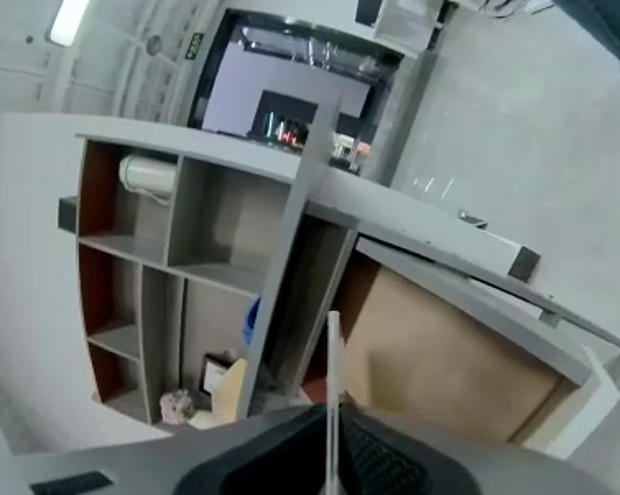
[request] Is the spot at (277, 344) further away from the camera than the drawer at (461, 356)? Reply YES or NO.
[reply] YES
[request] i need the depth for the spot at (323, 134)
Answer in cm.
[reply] 15.9 cm
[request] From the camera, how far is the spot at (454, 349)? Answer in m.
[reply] 0.175 m
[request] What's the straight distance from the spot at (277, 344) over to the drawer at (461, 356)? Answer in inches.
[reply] 7.4 in
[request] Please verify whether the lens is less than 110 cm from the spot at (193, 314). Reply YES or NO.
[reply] YES
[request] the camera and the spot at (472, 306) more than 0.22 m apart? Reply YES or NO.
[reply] NO
